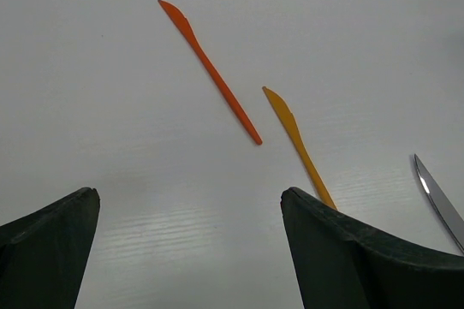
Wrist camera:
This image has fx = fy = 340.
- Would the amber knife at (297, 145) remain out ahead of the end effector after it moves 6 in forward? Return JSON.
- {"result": false}
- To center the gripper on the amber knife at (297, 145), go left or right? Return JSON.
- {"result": "right"}
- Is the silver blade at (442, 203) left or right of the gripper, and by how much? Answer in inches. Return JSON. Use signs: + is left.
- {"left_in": -8.7}
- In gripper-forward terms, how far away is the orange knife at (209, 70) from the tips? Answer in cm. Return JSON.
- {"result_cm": 19.0}
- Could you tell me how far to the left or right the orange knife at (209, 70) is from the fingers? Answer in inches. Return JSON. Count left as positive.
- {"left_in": -0.5}
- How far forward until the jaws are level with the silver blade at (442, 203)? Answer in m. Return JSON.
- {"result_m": 0.072}
